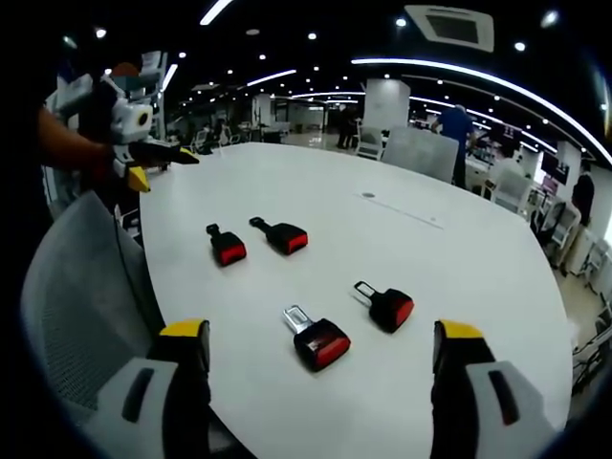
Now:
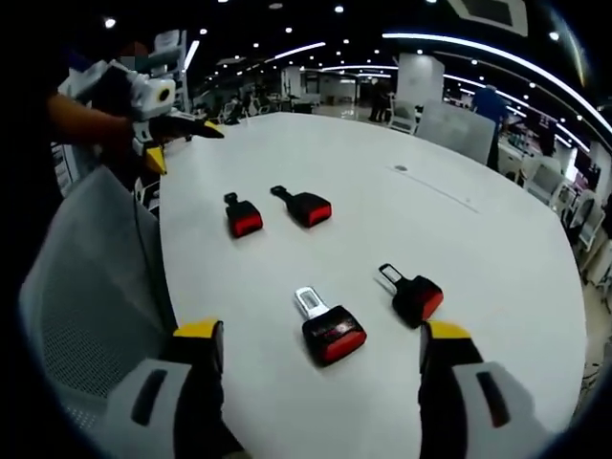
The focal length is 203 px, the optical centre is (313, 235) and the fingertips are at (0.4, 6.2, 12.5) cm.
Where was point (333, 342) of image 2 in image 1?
[322, 349]
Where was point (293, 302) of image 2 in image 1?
[281, 320]
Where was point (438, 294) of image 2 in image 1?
[408, 302]
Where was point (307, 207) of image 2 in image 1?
[286, 237]
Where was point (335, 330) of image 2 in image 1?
[323, 339]
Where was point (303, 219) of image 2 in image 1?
[283, 247]
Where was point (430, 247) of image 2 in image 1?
[399, 264]
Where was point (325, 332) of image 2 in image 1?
[314, 341]
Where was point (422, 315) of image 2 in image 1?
[396, 322]
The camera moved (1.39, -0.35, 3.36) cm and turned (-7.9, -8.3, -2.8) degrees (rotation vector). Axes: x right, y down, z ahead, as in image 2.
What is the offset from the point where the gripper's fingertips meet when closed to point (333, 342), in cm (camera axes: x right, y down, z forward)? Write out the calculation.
In image 1: (322, 349)
Lens distortion: too large to triangulate
Estimated depth ≈ 15.9 cm
Right of the camera ≈ 1.7 cm
Down from the camera ≈ 9.4 cm
From the fingertips = (right, down, depth) - fingertips = (1.7, 9.4, 15.9) - (0.4, 6.2, 12.5) = (1.3, 3.2, 3.4) cm
Between the fingers? no
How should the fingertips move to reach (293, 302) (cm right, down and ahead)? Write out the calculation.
In image 1: (281, 320)
Lens distortion: too large to triangulate
Estimated depth ≈ 22.0 cm
Right of the camera ≈ -2.3 cm
Down from the camera ≈ 7.6 cm
From the fingertips = (right, down, depth) - fingertips = (-2.3, 7.6, 22.0) - (0.4, 6.2, 12.5) = (-2.7, 1.4, 9.5) cm
Between the fingers? no
